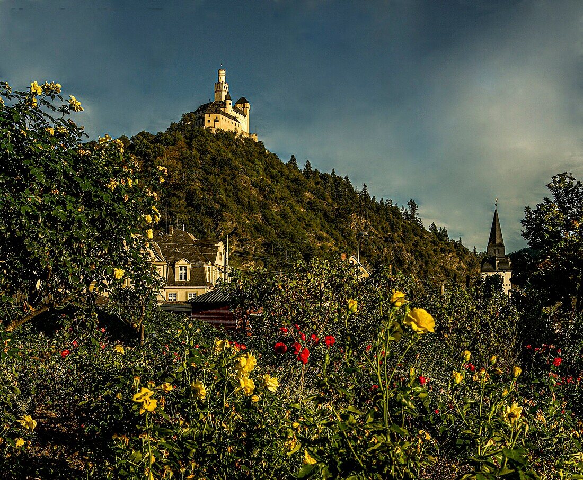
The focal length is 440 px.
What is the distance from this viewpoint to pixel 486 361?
348 inches

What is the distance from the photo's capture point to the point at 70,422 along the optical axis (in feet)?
14.2

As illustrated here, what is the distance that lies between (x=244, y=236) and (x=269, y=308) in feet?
196

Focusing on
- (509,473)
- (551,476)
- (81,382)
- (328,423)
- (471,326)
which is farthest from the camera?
(471,326)

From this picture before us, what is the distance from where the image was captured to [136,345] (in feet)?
27.1

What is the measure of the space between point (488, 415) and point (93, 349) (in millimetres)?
4557

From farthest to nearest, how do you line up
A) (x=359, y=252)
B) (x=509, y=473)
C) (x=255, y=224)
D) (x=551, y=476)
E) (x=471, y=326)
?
(x=255, y=224)
(x=359, y=252)
(x=471, y=326)
(x=551, y=476)
(x=509, y=473)

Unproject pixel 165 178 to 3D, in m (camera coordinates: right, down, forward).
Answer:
(-1.62, -0.80, 5.72)

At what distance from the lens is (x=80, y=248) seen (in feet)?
14.7

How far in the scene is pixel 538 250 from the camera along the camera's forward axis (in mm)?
16672

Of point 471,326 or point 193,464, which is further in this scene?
point 471,326

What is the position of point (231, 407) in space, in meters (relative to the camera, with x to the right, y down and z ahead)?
(-0.35, 0.99, 2.61)

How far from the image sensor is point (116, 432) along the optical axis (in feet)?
9.19

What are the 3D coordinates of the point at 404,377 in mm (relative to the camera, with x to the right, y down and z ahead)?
(1422, 1733, 5609)

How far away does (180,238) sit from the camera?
42.8 meters

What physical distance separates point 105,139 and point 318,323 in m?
5.26

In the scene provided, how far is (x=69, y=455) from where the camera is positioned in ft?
11.1

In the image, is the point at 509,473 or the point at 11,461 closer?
the point at 509,473

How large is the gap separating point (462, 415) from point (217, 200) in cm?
7036

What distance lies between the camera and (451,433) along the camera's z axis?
125 inches

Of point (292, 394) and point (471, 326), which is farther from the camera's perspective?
point (471, 326)

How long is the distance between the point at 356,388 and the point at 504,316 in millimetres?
8228

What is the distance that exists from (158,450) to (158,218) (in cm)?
332
